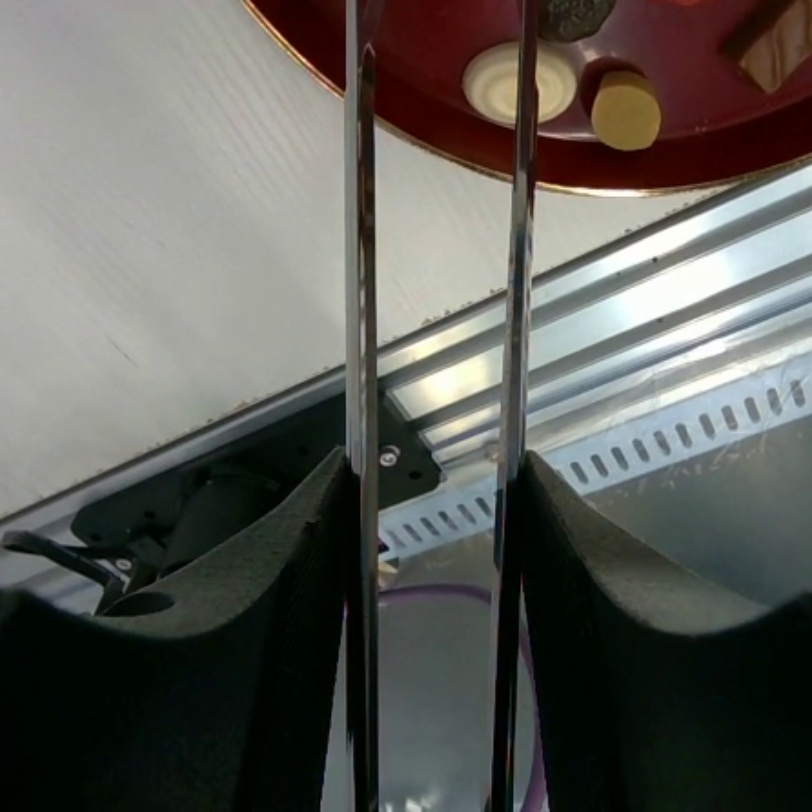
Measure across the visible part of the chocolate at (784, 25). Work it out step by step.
Physical size ≈ 2.3 cm
Endpoints: (761, 2), (811, 52)
Apparent size = √((811 - 761)² + (52 - 2)²) = 71 px
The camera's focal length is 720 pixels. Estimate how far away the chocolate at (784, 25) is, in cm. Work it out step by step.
Distance = focal length · physical size / apparent size = 720 · 2.3 / 71 = 23.3 cm
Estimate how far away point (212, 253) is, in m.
0.29
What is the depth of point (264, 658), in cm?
6.4
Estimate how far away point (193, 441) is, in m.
0.36
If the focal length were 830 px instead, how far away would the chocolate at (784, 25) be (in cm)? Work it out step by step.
Distance = focal length · physical size / apparent size = 830 · 2.3 / 71 = 26.9 cm
